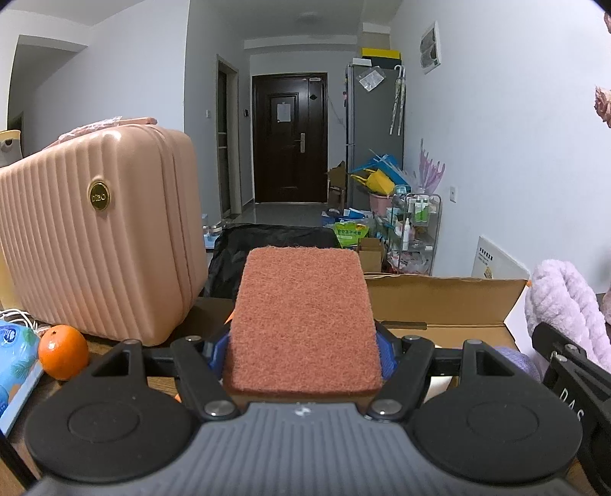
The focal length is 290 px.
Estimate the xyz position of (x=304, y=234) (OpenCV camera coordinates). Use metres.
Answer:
(0.002, -0.074, 1.055)

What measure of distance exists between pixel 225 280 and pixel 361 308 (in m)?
0.955

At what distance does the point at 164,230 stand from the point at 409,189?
2.032 meters

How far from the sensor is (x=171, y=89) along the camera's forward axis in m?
2.022

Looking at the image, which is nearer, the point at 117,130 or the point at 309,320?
the point at 309,320

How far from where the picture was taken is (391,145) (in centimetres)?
255.4

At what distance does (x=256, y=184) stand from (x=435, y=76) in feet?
11.266

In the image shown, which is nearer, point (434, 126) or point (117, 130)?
point (117, 130)

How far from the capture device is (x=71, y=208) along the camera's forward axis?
20.6cm

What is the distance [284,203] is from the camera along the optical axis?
4.592 meters

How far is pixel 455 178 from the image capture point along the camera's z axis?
1.458 m

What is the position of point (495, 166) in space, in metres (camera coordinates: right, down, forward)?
(0.853, -0.391, 1.020)

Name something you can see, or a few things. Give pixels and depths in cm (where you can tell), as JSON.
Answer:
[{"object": "blue wipes pack", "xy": [15, 363]}, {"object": "sponge", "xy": [306, 317], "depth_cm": 12.6}, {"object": "cloth", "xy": [565, 305]}, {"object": "pink ribbed suitcase", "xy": [99, 233], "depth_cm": 21.5}, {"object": "box", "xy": [439, 301], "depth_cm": 30.6}]

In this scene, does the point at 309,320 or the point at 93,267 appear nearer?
the point at 309,320

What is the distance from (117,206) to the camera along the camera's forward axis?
0.671 ft

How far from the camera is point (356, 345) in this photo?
11.5cm

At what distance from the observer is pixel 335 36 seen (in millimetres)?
3301

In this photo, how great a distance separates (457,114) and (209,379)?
1770 mm
